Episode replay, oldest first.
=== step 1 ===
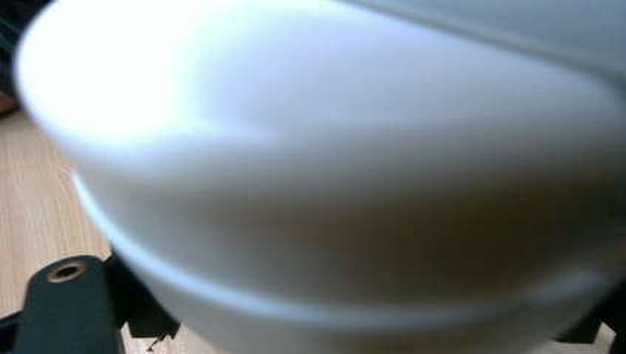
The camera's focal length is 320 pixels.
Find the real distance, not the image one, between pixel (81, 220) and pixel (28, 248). 26 mm
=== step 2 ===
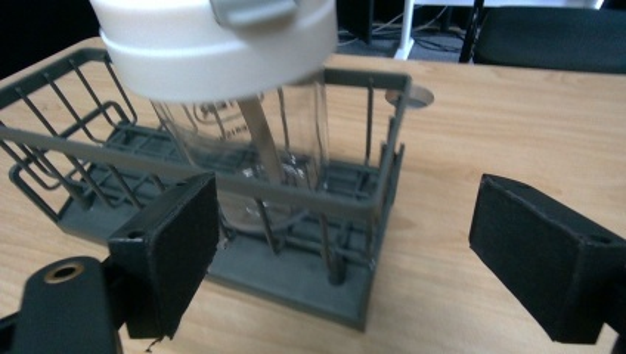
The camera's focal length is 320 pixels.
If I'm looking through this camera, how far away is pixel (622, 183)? 233 mm
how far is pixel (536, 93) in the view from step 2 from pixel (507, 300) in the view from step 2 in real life 240 mm
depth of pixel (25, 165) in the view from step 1 207 mm
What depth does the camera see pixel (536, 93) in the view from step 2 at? 322 mm
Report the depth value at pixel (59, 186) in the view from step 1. 190 mm
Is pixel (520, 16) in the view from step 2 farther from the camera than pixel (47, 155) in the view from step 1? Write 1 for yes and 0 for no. 1
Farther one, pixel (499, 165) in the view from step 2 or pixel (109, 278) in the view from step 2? pixel (499, 165) in the view from step 2
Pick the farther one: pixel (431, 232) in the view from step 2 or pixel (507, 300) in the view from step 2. pixel (431, 232) in the view from step 2
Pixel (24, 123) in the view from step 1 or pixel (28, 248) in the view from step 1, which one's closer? pixel (28, 248) in the view from step 1
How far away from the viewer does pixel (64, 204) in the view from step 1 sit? 179 mm
